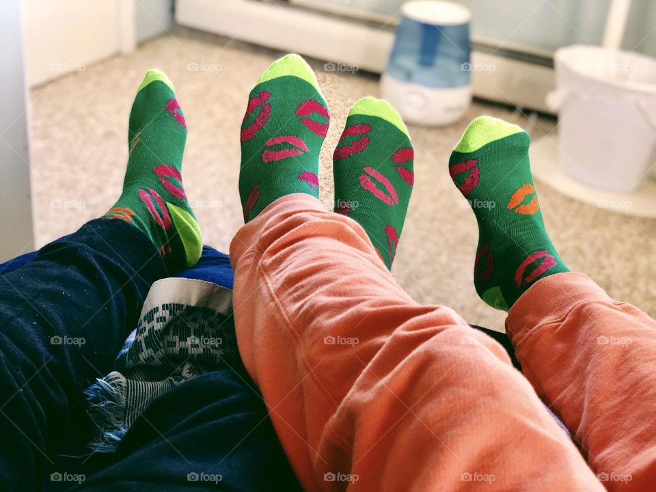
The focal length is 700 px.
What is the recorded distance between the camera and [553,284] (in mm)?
694

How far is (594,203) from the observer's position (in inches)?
63.8

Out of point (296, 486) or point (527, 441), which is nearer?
point (527, 441)

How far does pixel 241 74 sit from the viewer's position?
197 centimetres

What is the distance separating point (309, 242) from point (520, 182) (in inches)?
17.2

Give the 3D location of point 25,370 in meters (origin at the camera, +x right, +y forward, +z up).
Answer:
(-0.22, 0.51, -0.09)

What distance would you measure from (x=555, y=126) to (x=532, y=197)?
113 centimetres

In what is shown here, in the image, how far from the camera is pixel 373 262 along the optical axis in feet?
1.95

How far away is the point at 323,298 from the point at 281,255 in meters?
0.08

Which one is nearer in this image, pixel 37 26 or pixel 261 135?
pixel 261 135

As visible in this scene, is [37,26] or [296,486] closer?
[296,486]

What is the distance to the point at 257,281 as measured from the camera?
582 millimetres

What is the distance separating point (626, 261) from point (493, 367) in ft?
3.71

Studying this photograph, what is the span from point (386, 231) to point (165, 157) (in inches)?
11.9

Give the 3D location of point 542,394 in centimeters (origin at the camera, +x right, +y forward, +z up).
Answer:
(19, 62, -13)

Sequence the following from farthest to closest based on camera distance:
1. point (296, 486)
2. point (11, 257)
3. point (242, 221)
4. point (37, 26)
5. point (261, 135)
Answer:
point (37, 26), point (242, 221), point (11, 257), point (261, 135), point (296, 486)

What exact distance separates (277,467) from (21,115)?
29.6 inches

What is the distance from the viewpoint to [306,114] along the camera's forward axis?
91 centimetres

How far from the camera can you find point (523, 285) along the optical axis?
30.8 inches

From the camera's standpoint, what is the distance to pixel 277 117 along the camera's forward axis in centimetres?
91

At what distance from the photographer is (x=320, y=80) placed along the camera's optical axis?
98cm

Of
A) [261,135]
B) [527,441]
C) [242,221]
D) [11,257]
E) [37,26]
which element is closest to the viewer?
[527,441]

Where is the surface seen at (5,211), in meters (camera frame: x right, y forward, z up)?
(-0.50, 1.08, 0.05)
